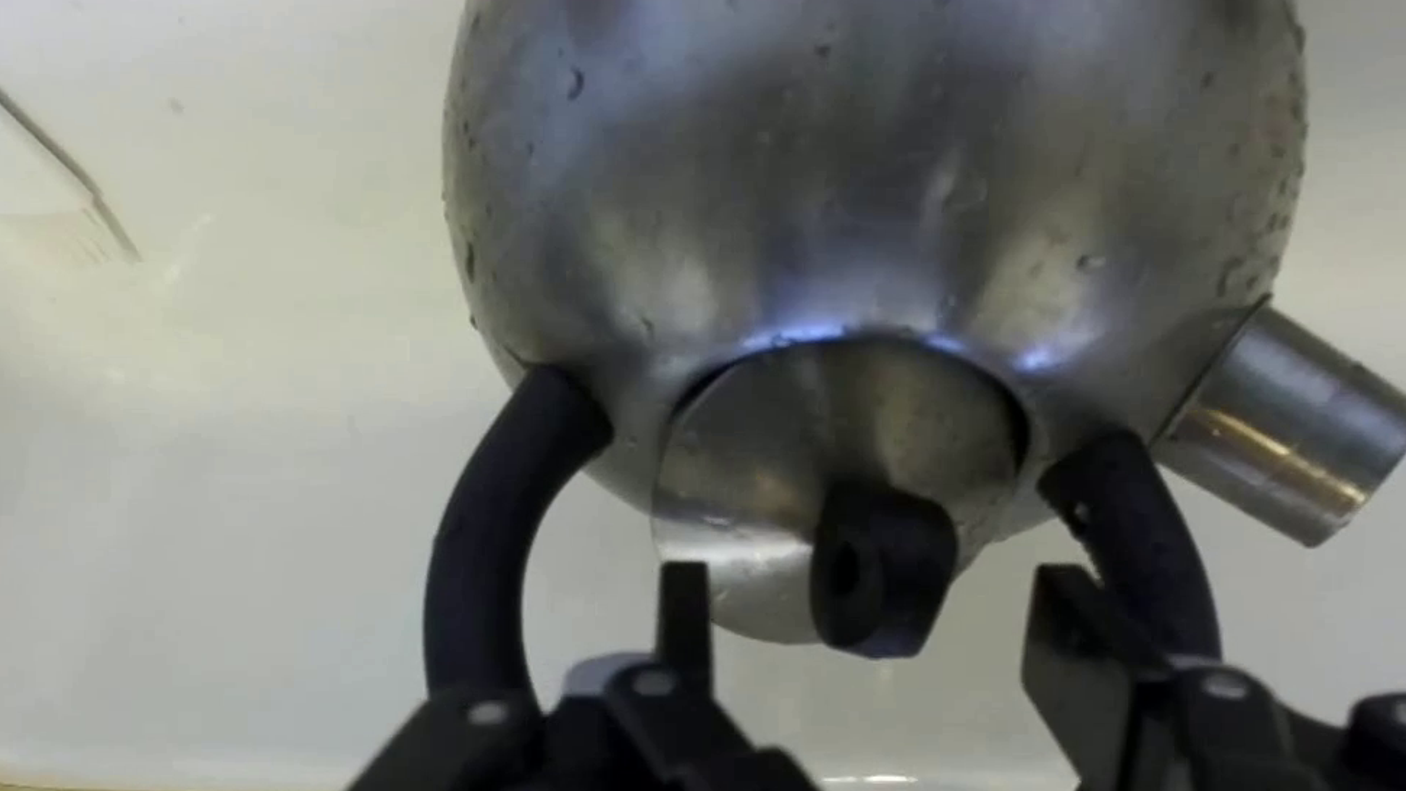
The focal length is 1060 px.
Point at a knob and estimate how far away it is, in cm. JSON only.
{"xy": [889, 572], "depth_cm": 14.7}
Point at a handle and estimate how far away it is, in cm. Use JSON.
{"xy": [480, 572], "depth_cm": 15.2}
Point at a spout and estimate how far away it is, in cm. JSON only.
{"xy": [1295, 426], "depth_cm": 18.0}
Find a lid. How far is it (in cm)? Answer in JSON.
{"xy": [839, 429], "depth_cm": 15.2}
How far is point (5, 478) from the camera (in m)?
0.41
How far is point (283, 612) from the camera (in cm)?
39.5
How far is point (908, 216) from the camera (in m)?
0.14
